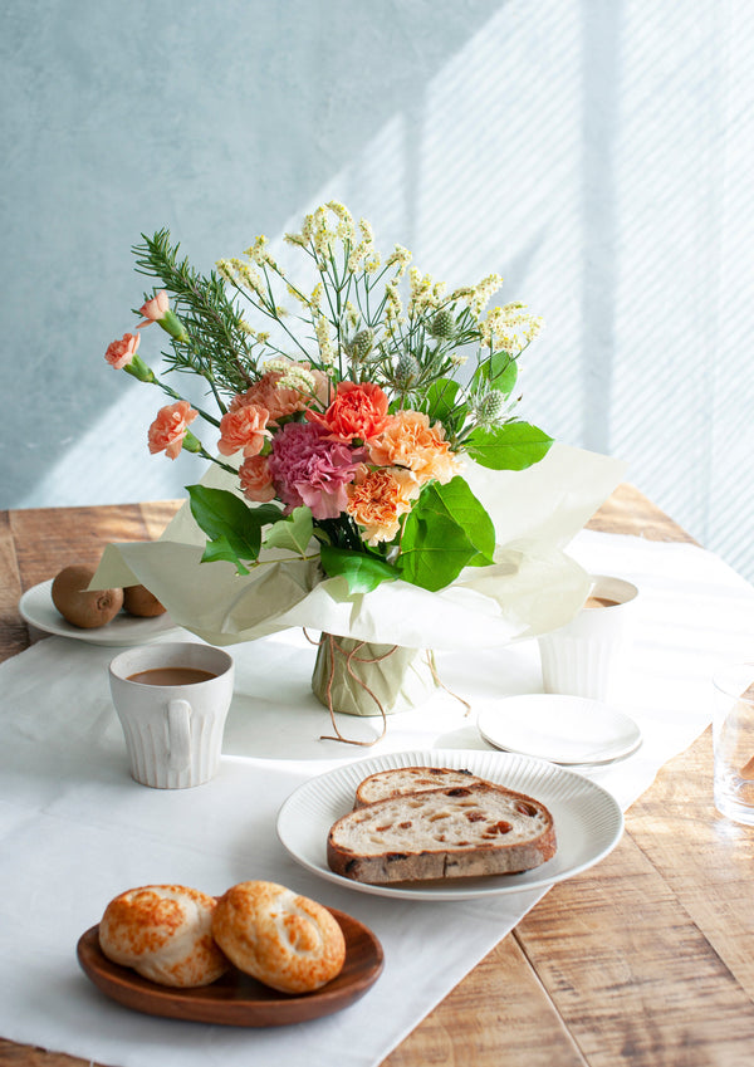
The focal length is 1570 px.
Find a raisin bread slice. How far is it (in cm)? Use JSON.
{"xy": [442, 835], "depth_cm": 103.3}
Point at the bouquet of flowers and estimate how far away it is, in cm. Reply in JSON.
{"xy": [355, 463], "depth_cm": 118.2}
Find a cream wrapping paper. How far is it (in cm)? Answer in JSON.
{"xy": [393, 606], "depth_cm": 120.1}
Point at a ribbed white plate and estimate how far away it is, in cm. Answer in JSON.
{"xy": [509, 769], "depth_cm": 114.4}
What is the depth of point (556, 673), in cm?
130.8
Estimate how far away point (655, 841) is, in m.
1.099
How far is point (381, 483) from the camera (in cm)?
116.1
